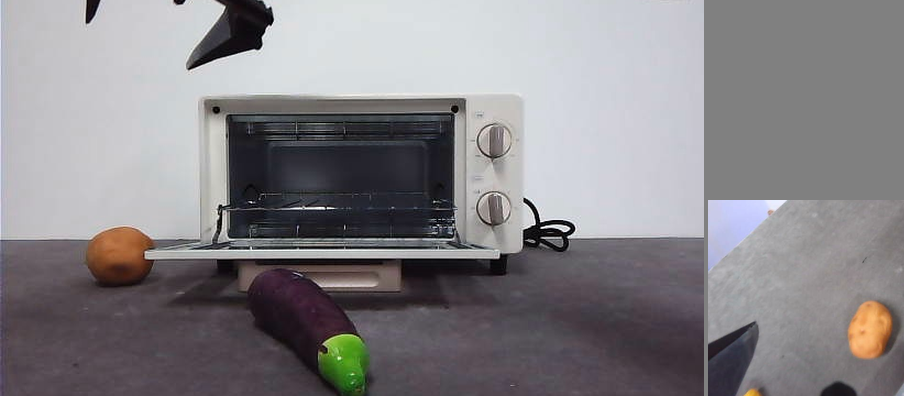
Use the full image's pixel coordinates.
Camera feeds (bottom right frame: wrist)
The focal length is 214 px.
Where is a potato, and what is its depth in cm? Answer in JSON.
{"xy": [870, 328], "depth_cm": 30.8}
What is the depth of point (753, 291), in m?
0.471
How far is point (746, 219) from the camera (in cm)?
120.3
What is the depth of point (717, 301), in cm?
48.1
